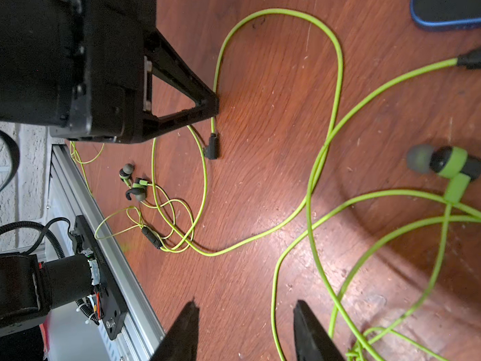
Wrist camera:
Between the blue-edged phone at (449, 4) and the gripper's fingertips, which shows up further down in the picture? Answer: The gripper's fingertips are further down in the picture.
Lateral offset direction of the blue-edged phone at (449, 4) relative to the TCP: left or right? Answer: right
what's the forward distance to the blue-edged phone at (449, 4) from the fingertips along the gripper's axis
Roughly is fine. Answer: It's 2 in.
